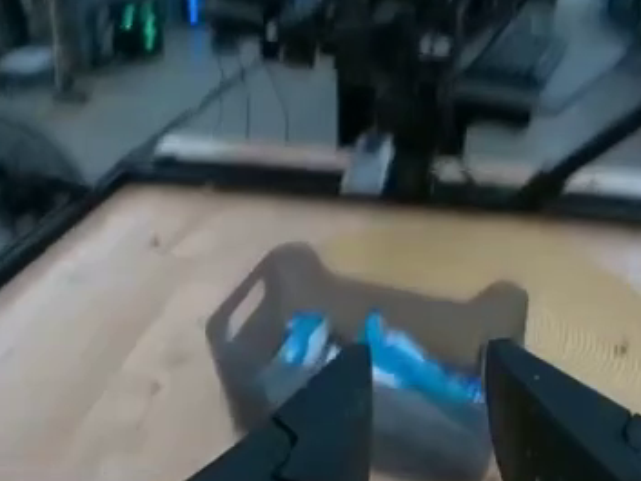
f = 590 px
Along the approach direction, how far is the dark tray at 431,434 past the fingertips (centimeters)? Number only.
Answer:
21.5
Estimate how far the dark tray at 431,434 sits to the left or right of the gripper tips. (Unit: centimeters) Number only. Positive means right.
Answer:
2.8
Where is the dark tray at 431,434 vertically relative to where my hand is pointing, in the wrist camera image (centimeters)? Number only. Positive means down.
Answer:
17.9
